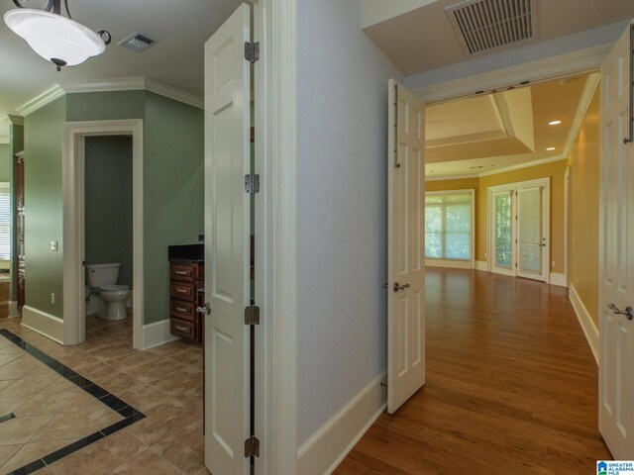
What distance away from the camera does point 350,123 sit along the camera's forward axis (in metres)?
2.02

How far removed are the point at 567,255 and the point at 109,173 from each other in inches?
339

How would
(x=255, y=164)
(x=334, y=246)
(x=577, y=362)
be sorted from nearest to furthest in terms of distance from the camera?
(x=255, y=164) → (x=334, y=246) → (x=577, y=362)

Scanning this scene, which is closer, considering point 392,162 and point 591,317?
point 392,162

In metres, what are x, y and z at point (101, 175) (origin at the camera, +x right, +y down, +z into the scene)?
(-3.15, -0.91, 4.86)

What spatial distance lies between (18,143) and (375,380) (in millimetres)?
5648

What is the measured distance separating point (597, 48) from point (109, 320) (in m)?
5.75

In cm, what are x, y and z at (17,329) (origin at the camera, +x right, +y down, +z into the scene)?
(-382, 117, 423)

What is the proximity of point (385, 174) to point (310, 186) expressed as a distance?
40.4 inches

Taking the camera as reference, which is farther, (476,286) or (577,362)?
(476,286)

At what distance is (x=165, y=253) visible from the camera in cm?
376

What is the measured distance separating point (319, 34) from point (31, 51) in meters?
2.87

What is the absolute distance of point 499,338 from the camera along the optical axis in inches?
153

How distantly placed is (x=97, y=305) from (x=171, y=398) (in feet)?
10.7

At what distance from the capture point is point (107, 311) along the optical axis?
4715 mm

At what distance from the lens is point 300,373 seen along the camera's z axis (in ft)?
5.28

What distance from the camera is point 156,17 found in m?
2.44

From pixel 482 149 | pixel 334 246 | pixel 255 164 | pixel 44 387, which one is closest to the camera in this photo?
pixel 255 164

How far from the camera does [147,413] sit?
2.33 metres

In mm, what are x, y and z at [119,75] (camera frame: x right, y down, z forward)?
(-2029, -1663, 3404)

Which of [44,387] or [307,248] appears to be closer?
[307,248]

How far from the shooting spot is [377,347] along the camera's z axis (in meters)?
2.40

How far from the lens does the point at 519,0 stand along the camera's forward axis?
1.89 meters
